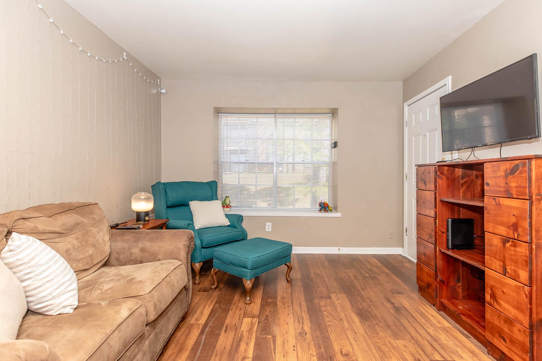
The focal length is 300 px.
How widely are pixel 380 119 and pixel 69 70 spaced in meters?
3.58

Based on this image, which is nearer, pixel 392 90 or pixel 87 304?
pixel 87 304

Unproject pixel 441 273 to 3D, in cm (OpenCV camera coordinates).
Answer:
(137, 74, 234)

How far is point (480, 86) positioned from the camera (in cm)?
218

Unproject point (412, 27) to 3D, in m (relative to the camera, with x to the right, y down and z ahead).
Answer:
(1.25, -1.36, 2.58)

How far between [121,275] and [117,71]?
213 centimetres

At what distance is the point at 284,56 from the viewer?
3.27m

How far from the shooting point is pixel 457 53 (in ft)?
9.06

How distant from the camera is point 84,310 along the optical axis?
54.7 inches

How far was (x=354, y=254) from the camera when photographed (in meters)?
4.09

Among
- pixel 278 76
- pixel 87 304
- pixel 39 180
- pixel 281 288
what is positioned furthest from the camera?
pixel 278 76

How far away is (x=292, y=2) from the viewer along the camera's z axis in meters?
2.23

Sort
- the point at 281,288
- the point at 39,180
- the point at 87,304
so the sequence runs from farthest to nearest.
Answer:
the point at 281,288 > the point at 39,180 > the point at 87,304

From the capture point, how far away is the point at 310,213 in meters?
4.18

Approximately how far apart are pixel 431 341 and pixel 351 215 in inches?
89.6

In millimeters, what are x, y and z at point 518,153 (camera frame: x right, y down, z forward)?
(1772, -193, 2063)

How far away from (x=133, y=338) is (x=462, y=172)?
2555 millimetres

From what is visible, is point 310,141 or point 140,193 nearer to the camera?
point 140,193

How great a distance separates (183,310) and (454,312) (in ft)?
6.54

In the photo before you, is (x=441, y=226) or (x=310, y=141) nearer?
(x=441, y=226)

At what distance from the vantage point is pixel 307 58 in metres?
3.31

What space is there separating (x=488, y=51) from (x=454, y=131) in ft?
2.19

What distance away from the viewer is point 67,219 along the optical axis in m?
1.84
